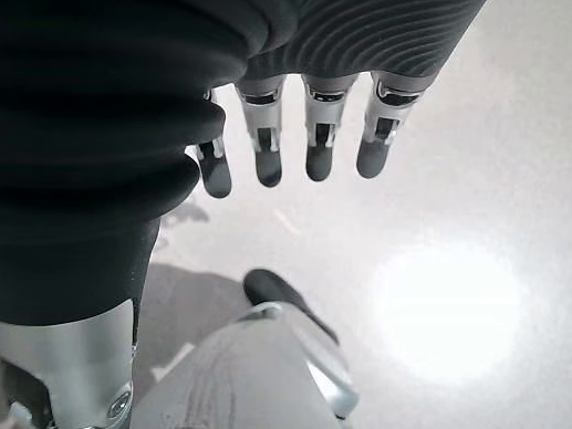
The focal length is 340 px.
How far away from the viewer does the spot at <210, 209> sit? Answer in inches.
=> 24.9in
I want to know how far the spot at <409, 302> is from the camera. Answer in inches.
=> 22.1in
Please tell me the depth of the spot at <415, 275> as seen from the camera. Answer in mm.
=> 565mm
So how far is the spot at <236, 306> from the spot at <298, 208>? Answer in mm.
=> 210mm
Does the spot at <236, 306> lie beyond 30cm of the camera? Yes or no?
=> yes
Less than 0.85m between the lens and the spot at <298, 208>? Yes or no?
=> yes
